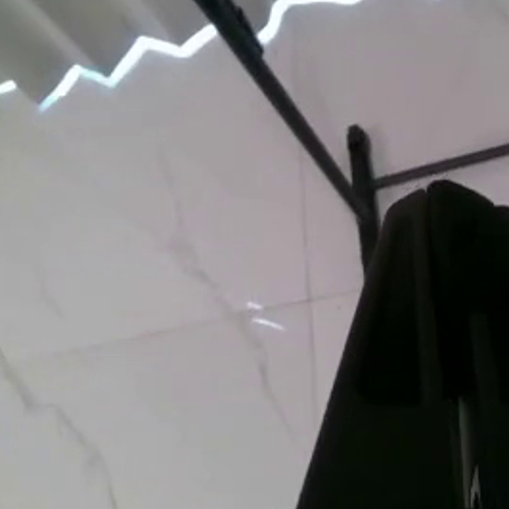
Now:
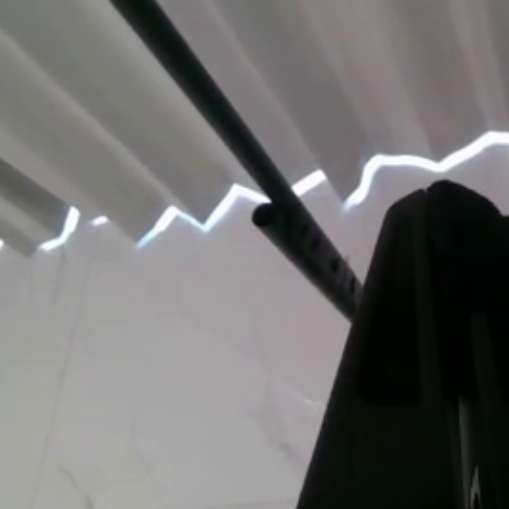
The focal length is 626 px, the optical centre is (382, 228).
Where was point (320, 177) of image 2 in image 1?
hidden
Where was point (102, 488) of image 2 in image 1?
[13, 339]
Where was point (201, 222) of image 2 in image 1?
[107, 77]
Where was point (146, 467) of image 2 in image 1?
[58, 313]
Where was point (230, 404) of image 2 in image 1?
[143, 243]
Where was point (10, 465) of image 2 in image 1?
out of view
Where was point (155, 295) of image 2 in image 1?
[62, 152]
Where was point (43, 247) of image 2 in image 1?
out of view
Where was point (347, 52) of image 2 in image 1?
out of view
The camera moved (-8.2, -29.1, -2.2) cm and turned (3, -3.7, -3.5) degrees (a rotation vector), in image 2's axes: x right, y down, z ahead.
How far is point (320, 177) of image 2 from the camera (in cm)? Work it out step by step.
Match in image 1: hidden, so can't triangulate
Depth ≈ 139.4 cm
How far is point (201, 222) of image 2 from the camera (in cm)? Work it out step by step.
Match in image 1: (107, 77)
Lens distortion: small
Corrected for the turn = (107, 77) rotated by (-3, 3.7, 3.5) degrees = (165, 100)
Parallax in y = 100 − 222 = -122 px
Pixels from centre = 100 − 228 = -128 px
Depth = (focal length × move down − pixels from centre × move ahead) ÷ parallax = (626 × (-29.1) − (-128) × (-2.2)) ÷ (-122) = (-18216.6 − 281.6) ÷ (-122) = -18498.2 ÷ (-122) = 151.6 cm
